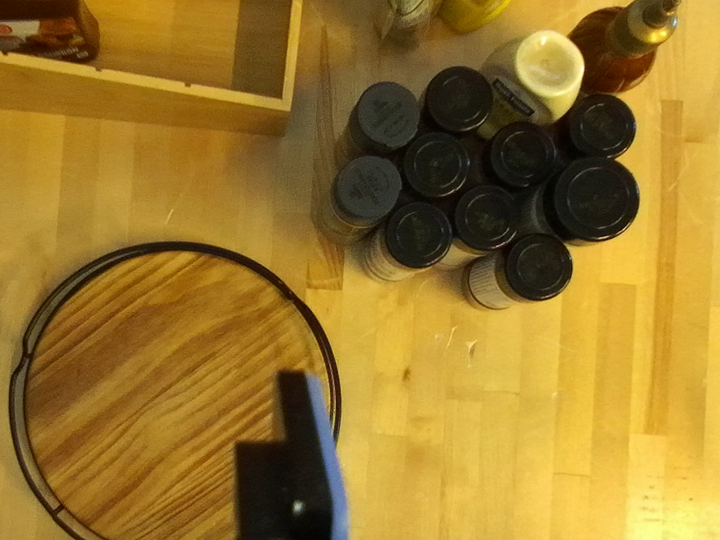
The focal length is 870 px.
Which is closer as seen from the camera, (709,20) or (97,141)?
(97,141)

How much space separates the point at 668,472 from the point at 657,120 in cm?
27.3

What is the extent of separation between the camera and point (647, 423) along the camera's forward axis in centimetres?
70.9

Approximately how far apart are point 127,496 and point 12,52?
334 mm

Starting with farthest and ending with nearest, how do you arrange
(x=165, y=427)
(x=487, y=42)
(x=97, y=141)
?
(x=487, y=42) > (x=97, y=141) > (x=165, y=427)

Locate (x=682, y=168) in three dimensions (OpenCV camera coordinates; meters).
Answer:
(0.243, -0.076, 0.732)

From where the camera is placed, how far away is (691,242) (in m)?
0.73

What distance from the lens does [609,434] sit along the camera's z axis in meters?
0.70

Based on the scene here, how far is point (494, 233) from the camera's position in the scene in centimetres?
59.0

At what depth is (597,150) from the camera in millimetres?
606

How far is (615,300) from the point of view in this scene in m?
0.71

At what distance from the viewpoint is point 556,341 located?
0.70 metres

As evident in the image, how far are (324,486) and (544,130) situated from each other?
0.52m

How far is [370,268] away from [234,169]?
13.3 cm

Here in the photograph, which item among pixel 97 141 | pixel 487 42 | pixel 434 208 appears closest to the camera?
pixel 434 208

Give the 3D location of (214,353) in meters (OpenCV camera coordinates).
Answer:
(-0.109, 0.062, 0.635)

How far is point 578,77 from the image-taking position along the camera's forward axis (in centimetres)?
58.0

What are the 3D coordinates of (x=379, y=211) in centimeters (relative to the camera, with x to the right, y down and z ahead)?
(1.1, -3.7, 57.6)

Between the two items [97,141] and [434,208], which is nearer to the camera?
[434,208]

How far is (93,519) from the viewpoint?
60.9cm

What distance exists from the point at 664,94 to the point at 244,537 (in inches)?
27.28

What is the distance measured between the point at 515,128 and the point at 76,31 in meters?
0.30
